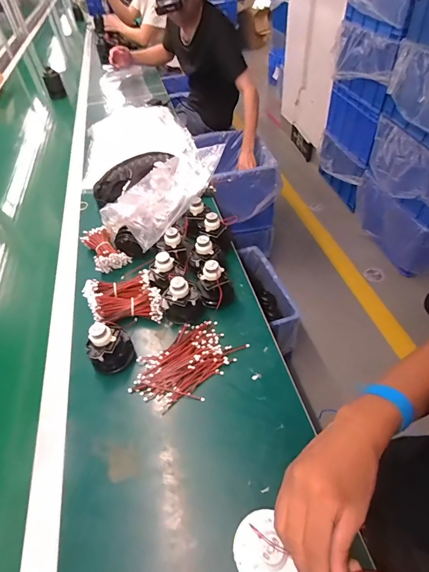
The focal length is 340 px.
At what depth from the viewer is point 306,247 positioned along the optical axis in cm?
179.7

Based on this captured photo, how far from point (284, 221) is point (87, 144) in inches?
41.07

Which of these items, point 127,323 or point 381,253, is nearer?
point 127,323

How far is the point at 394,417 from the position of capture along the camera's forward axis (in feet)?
1.103

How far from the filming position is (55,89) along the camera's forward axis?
1.540 meters

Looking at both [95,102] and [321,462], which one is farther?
[95,102]

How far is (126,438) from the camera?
19.01 inches

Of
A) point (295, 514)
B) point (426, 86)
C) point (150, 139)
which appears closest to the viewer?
point (295, 514)

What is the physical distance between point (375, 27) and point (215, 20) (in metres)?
0.742

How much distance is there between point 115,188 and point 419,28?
1.323 metres

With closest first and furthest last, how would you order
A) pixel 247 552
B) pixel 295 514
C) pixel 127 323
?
pixel 295 514, pixel 247 552, pixel 127 323

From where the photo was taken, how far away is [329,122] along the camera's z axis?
2.071m

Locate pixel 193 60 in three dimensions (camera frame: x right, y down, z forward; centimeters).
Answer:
(-9.6, -104.9, 157.2)

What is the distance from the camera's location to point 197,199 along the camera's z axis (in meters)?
0.727

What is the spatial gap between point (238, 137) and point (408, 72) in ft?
2.337

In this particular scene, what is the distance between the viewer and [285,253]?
1811mm

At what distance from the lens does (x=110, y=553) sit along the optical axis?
399mm

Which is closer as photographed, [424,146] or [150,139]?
[150,139]

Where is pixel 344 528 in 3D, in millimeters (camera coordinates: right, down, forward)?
(111, 206, 286)

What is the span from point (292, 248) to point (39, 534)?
1.608m

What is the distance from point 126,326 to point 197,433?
0.229m

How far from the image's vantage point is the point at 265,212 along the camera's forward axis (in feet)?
4.541

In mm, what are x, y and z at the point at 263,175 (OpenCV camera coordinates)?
(187, -427, 1299)
